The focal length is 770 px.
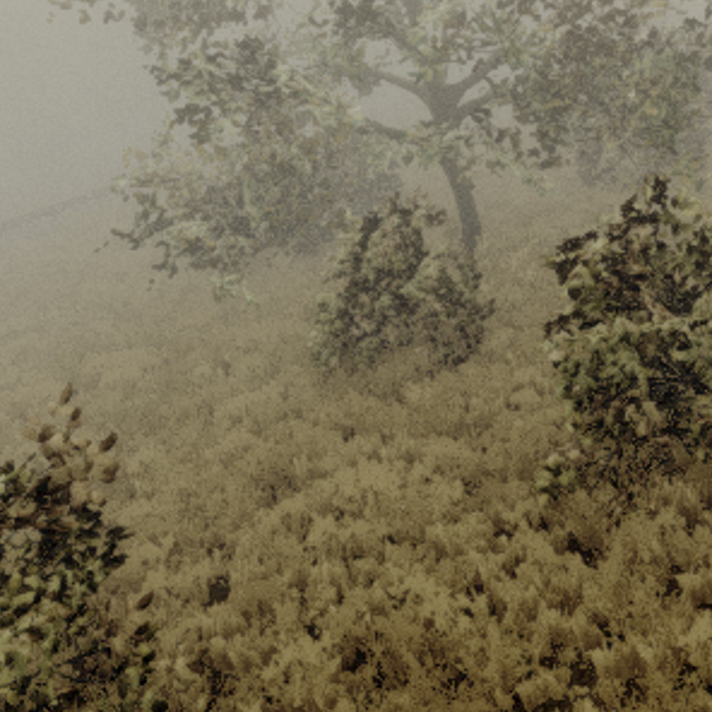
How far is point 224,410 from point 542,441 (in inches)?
237

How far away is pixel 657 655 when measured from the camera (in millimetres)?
5618

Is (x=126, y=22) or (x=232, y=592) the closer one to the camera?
(x=232, y=592)

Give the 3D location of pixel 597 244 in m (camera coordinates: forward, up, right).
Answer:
(7.30, 1.11, 2.41)

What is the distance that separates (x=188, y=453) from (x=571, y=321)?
20.4ft

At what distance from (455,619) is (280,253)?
14572 mm

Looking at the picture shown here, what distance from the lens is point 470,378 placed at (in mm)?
10948

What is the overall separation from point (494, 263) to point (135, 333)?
7.86 meters

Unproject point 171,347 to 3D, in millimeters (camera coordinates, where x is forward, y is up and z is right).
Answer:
(15749, 267, -3412)

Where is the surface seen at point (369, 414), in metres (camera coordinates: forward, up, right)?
(10.83, -0.75, 0.25)

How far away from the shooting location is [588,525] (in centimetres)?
758

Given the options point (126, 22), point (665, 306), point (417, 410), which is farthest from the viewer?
point (126, 22)

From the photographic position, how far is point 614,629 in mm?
6306

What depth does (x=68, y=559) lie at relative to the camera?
6.40 meters

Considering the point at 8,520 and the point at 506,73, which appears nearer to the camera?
the point at 8,520

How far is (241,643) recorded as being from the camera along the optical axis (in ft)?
24.9

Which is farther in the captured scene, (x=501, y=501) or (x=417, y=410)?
(x=417, y=410)

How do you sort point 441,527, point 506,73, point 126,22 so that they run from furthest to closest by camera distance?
point 506,73, point 126,22, point 441,527

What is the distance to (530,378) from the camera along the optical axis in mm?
10792

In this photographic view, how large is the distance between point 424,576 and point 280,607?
134cm

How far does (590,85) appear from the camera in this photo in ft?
37.6

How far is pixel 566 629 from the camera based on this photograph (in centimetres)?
668
